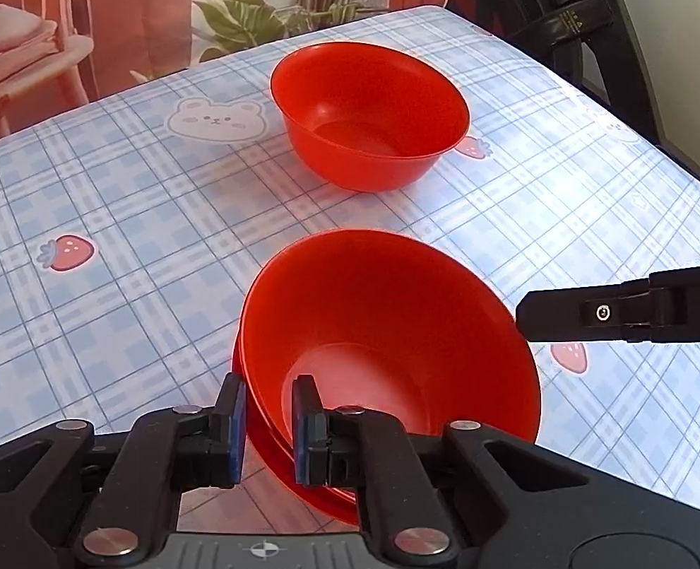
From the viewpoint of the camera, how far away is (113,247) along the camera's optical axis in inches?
9.93

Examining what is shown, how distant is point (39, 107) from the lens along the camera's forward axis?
17.04 inches

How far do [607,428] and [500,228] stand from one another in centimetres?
13.5

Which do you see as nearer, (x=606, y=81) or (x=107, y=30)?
(x=107, y=30)

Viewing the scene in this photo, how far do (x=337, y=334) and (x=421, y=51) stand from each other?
31.9 centimetres

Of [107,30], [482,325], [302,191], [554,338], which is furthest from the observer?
[107,30]

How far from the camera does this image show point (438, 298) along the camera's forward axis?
20.9cm

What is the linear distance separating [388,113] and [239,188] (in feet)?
0.378

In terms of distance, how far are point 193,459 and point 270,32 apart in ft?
1.908

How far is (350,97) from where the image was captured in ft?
1.085

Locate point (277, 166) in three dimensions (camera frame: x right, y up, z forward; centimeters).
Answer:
(-4.2, 7.0, 30.8)

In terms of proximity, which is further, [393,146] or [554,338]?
[393,146]

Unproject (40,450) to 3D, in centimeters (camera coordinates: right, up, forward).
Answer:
(-5.2, -3.0, 7.7)

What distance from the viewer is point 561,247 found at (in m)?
0.317

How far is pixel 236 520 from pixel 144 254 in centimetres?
14.0

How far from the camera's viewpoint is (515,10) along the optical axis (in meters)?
0.701

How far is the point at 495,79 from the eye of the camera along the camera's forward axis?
421 millimetres

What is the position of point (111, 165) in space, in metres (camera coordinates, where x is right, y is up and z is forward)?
(-0.140, 0.071, 0.286)

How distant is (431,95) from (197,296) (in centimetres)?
19.0

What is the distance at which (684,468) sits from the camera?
0.242 meters

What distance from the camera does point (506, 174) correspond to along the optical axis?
34.7cm

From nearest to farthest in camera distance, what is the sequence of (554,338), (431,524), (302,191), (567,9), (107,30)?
(431,524)
(554,338)
(302,191)
(107,30)
(567,9)
